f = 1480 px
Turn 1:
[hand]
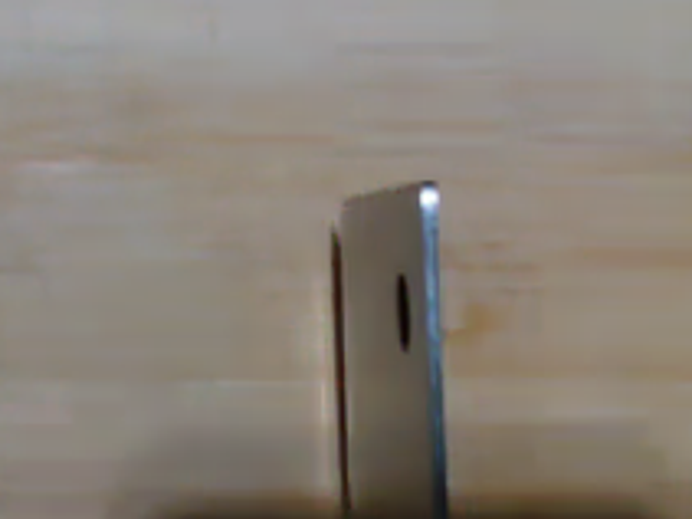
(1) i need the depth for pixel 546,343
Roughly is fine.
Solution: 21cm or so.
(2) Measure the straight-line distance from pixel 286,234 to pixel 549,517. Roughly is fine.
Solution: Close to 5cm.
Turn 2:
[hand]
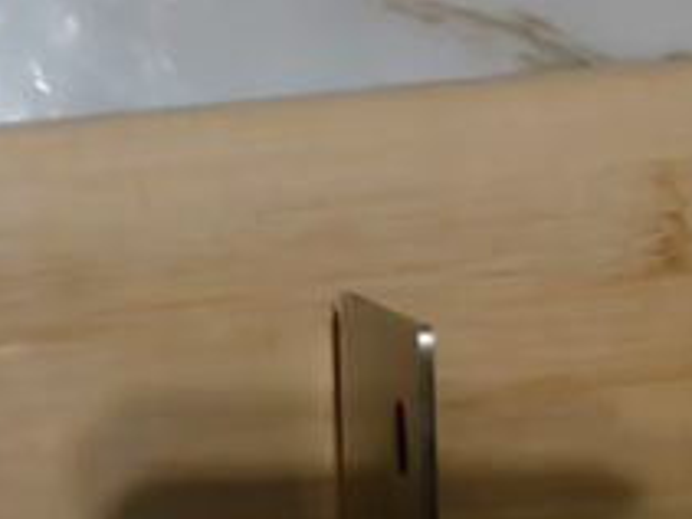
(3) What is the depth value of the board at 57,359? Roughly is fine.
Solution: It's roughly 26cm from the lens.
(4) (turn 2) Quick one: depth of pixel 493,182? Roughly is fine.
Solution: It's roughly 28cm from the lens.
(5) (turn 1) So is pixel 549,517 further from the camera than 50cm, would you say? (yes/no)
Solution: No
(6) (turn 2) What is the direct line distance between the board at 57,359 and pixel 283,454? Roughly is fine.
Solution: roughly 4cm
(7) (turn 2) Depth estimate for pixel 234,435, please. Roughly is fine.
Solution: Approximately 27cm.
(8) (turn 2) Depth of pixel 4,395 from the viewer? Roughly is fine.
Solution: Roughly 26cm from the viewpoint.
